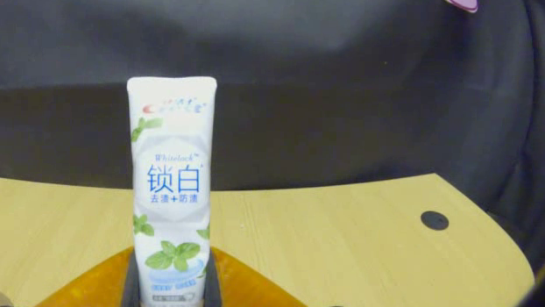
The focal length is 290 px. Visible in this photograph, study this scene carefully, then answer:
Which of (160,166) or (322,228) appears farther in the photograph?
(322,228)

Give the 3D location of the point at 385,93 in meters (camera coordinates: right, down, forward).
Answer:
(0.188, -0.098, 0.416)

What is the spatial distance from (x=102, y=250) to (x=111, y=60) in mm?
273

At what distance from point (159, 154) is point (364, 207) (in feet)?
1.339

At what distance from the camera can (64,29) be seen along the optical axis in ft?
0.845

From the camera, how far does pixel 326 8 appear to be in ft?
1.089

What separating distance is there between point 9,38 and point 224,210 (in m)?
0.434

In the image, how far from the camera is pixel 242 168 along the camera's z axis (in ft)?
1.415

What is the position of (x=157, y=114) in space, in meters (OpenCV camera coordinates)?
(-0.045, -0.017, 0.102)

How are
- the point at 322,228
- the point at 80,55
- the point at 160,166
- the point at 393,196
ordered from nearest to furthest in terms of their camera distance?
the point at 160,166 → the point at 80,55 → the point at 322,228 → the point at 393,196

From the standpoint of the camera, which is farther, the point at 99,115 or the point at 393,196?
the point at 393,196

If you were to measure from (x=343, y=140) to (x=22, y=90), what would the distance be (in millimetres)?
501

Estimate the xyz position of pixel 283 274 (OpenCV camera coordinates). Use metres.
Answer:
(0.023, 0.153, 0.297)

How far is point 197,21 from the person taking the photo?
304 mm

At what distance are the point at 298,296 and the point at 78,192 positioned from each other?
1.162 ft

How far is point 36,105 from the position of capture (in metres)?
0.291

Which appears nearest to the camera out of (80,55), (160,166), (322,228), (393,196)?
(160,166)

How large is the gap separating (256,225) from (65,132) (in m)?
0.318

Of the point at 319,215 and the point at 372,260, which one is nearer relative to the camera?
the point at 372,260

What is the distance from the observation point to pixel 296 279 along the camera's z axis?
0.290m

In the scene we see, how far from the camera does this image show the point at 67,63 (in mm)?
279

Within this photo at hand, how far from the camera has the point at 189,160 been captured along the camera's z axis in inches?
4.17

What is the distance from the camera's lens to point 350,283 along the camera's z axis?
0.289 m
